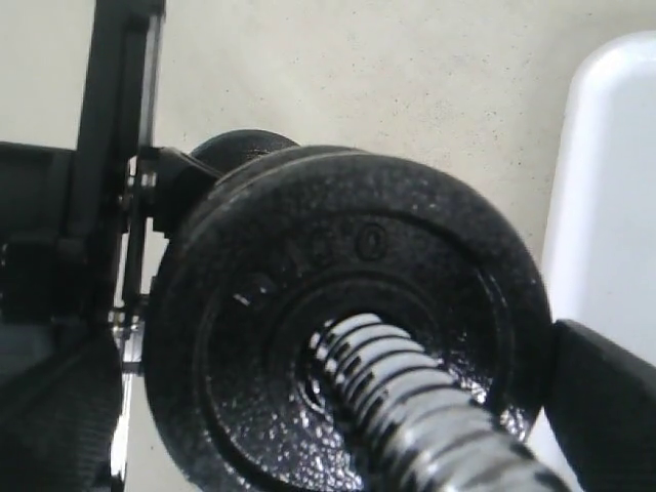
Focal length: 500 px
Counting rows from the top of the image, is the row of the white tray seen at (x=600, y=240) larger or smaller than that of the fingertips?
Smaller.
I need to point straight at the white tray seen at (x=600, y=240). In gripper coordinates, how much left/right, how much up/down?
Right 142 mm, down 28 mm.
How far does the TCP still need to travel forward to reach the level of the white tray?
142 mm.
